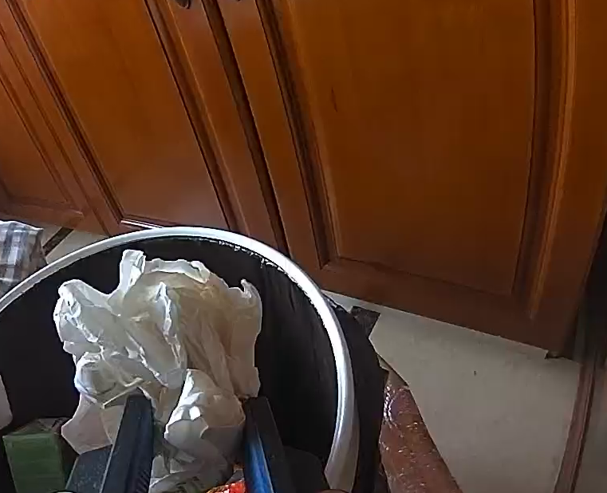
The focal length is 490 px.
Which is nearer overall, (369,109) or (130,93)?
(369,109)

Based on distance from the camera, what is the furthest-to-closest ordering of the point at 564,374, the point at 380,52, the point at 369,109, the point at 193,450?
the point at 564,374 > the point at 369,109 > the point at 380,52 > the point at 193,450

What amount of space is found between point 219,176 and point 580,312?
0.60m

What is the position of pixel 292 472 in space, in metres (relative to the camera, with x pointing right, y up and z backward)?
(-0.001, -0.044, -0.089)

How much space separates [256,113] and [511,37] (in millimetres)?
339

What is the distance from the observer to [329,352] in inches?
6.85

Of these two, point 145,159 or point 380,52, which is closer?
point 380,52

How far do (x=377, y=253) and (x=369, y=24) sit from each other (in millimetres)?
333

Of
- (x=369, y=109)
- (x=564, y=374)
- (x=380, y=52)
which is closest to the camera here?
(x=380, y=52)

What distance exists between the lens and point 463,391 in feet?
2.23

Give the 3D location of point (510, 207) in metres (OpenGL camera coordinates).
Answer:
(0.248, 0.048, -0.548)

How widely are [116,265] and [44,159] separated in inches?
33.16

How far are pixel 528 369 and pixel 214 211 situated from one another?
564 mm

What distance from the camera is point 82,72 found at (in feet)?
2.29

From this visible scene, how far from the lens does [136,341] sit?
0.12 metres

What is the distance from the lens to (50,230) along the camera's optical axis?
111.8cm

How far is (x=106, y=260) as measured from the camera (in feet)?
0.79

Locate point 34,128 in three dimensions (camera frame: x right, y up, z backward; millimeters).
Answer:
(-527, 251, -862)

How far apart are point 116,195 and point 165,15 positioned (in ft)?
1.44

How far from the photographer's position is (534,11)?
386mm

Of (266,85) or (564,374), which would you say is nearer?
(266,85)

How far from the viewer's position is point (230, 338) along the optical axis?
12.7 cm

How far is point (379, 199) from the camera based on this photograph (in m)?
0.64
